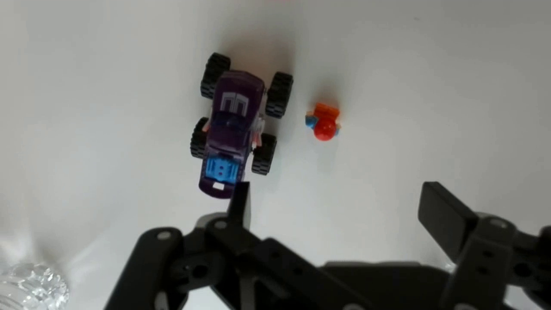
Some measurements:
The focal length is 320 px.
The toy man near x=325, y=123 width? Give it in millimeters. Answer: around 22 millimeters
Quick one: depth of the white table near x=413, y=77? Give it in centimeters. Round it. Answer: around 20 centimeters
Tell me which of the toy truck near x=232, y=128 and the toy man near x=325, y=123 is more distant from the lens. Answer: the toy man
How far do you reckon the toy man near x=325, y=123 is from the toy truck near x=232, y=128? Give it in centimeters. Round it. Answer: around 6 centimeters
